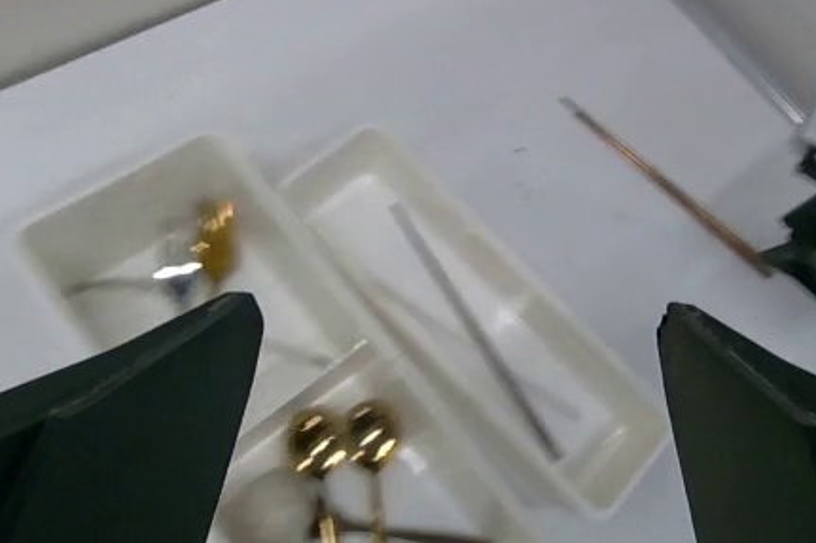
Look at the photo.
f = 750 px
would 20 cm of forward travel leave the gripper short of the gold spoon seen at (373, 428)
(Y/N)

N

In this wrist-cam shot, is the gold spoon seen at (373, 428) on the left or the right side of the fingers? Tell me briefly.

left

